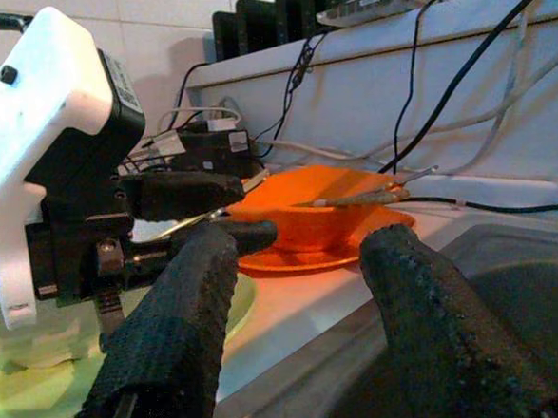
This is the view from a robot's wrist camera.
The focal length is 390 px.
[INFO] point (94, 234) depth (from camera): 16.0cm.
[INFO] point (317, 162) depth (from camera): 59.7cm.
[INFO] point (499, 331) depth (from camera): 6.3cm.
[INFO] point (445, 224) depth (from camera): 40.7cm.
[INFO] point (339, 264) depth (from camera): 34.1cm.
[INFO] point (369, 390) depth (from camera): 21.1cm.
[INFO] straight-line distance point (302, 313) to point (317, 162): 35.8cm.
